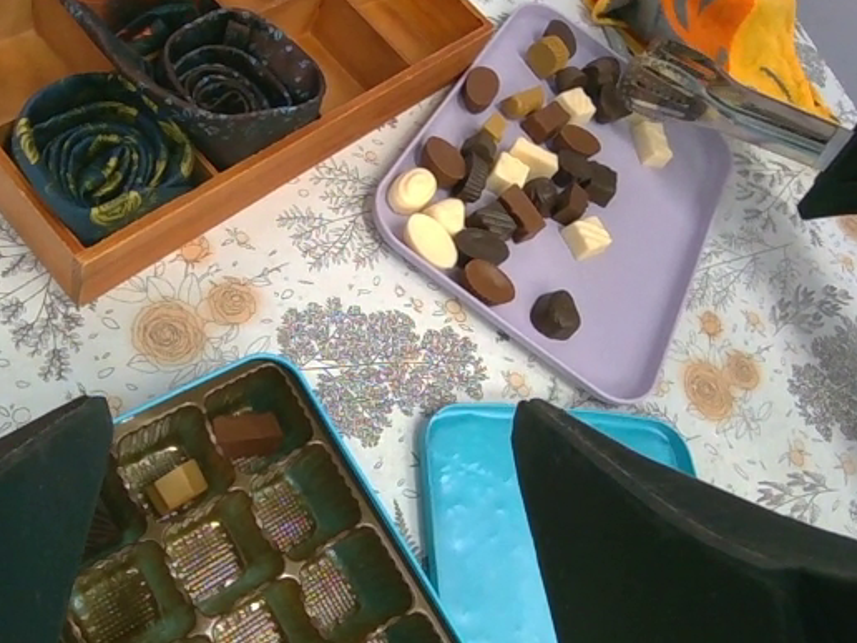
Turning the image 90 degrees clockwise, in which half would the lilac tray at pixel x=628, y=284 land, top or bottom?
bottom

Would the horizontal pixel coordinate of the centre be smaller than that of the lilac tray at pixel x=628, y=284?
yes

